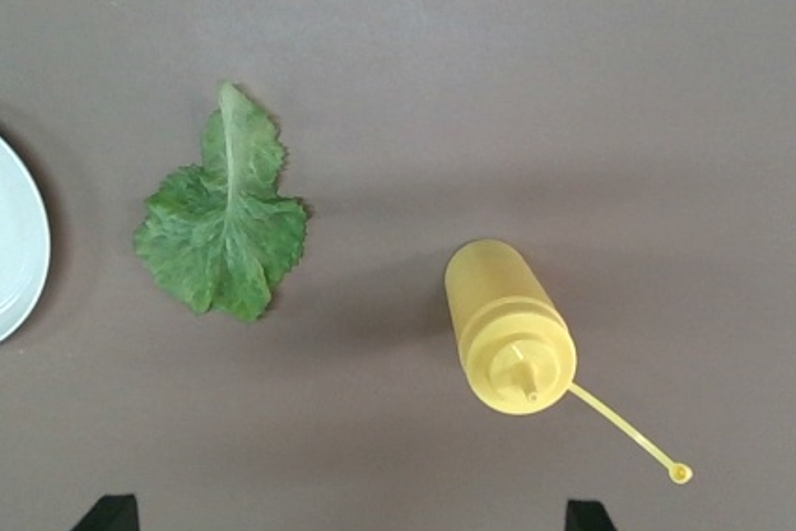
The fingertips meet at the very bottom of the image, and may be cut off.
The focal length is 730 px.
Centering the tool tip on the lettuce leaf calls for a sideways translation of 0.12 m to the left.
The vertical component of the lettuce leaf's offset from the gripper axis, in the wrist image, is 0.04 m up.
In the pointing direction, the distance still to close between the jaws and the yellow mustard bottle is 0.23 m.
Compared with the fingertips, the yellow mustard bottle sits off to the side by 0.07 m to the right.
